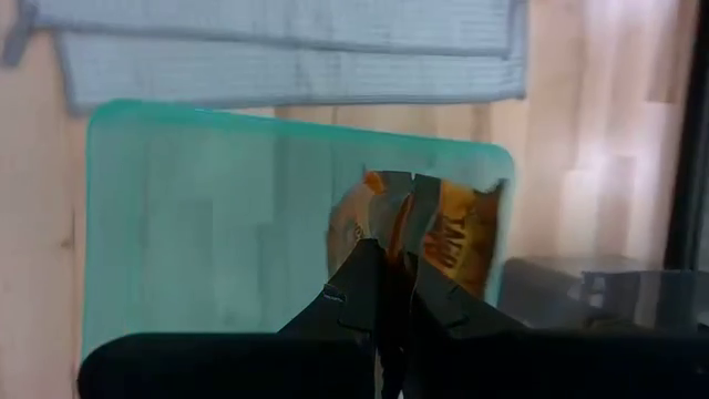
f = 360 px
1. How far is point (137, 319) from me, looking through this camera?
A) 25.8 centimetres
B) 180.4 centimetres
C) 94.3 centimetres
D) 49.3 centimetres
A
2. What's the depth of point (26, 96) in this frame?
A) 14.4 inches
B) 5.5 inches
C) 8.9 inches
C
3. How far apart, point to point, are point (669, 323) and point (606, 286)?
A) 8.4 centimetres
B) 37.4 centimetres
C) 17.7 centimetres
A
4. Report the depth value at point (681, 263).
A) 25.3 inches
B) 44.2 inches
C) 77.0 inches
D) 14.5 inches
D
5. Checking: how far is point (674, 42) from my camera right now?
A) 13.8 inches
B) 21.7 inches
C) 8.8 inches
A
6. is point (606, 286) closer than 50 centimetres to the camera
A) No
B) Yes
B
